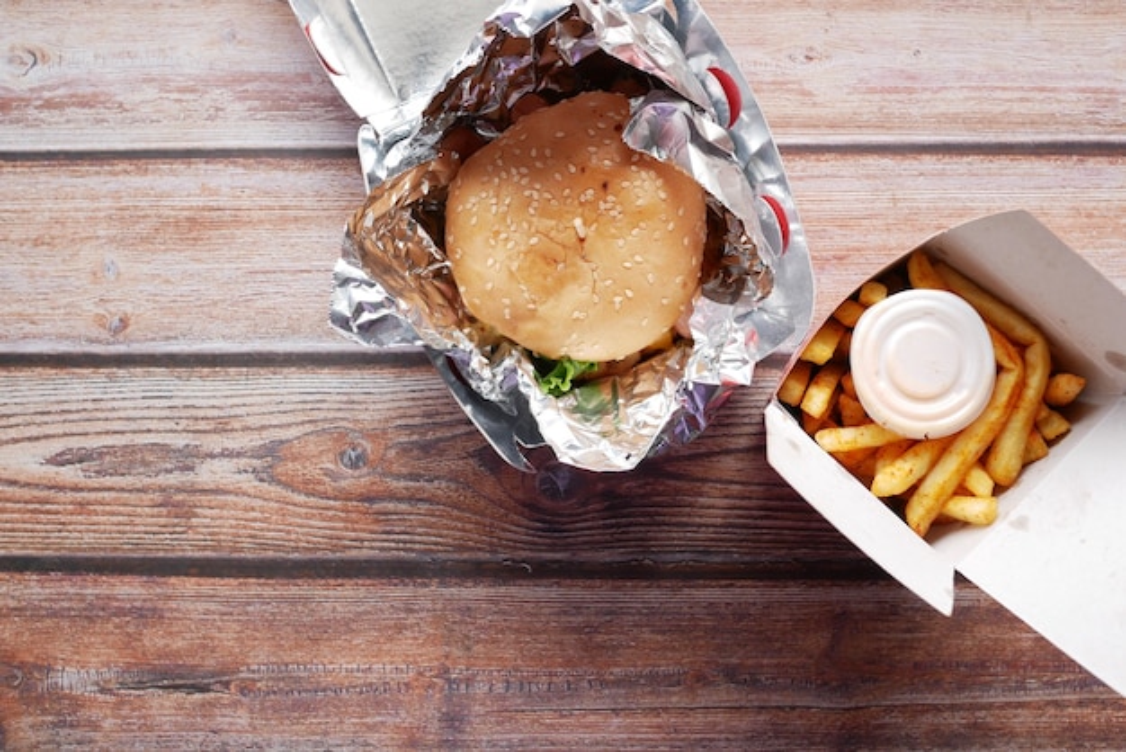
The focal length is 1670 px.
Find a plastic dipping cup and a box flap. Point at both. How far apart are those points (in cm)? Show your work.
Plastic dipping cup: at (923, 364), depth ≈ 67.9 cm
Box flap: at (857, 511), depth ≈ 64.8 cm
Difference in the image plane ≈ 6.6 cm
Depth difference = 67.9 − 64.8 = 3.1 cm
Straight-line distance = √(difference in the image plane² + depth difference²) = √(6.6² + 3.1²) = 7.3 cm
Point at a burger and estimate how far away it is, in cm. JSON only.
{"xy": [574, 240], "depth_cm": 65.6}
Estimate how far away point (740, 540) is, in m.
0.746
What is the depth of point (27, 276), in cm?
77.0
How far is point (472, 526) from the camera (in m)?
0.751
